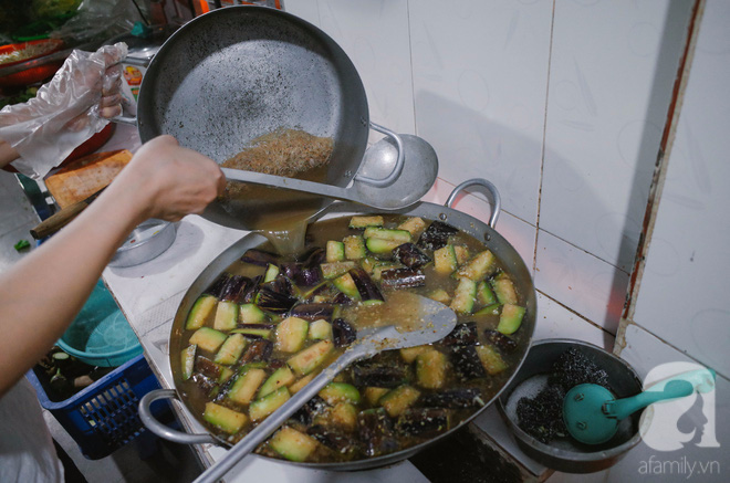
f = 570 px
need distance the green plastic basket at column 101, row 333 to the blue plastic crate at column 105, row 408
0.196 m.

What's the distance to the blue plastic crate from the camera position?
1.231 m.

Between the green plastic basket and the small metal bowl at column 567, row 445, what's closest to the camera?
The small metal bowl.

